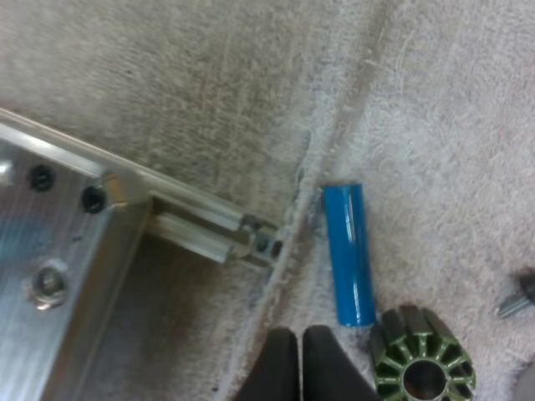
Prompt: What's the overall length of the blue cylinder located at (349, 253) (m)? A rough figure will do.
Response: 0.07 metres

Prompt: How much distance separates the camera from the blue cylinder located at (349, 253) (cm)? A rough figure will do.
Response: 23 centimetres

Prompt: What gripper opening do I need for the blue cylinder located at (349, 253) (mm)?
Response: 17 millimetres

